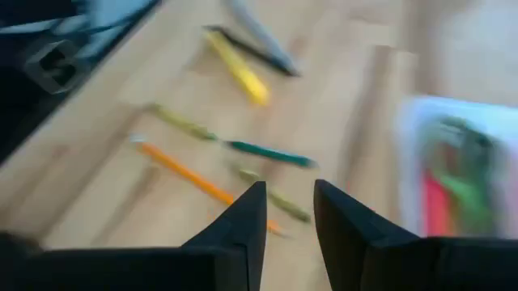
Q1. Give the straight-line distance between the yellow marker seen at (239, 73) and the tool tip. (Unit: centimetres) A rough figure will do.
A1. 22 cm

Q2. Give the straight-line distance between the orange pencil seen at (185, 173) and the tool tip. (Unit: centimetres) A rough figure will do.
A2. 16 cm

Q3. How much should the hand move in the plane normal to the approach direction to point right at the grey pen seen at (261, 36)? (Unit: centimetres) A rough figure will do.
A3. left by 1 cm, then up by 7 cm

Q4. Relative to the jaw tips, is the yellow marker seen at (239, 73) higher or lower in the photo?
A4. higher

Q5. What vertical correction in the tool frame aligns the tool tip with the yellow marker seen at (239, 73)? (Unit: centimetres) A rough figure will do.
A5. up by 3 cm

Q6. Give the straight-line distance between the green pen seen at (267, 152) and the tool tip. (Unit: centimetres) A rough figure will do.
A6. 15 cm

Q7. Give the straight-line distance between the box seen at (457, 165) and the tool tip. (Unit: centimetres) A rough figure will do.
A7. 22 cm

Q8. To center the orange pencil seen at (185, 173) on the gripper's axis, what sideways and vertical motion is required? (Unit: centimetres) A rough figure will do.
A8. left by 8 cm, then down by 5 cm

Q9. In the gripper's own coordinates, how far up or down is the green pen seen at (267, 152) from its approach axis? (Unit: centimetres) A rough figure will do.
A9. down by 4 cm

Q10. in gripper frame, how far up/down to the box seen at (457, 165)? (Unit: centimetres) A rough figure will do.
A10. down by 5 cm

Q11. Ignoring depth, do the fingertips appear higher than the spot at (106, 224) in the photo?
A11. yes

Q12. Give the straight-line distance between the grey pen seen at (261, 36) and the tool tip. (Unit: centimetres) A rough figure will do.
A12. 28 cm

